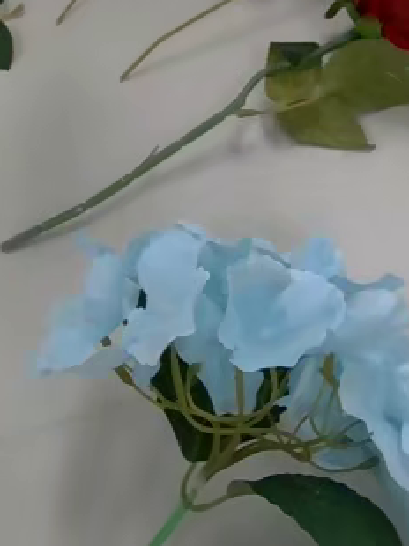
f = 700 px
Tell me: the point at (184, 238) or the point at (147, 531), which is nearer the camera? the point at (184, 238)
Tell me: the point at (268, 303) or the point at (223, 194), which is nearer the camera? the point at (268, 303)
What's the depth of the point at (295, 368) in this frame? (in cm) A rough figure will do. 28 centimetres
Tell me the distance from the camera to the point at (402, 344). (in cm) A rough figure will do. 27 centimetres
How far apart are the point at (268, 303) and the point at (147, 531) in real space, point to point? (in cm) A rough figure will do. 15 centimetres
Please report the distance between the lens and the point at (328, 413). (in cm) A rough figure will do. 30 centimetres
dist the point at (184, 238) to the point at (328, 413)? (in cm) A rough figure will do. 10 centimetres
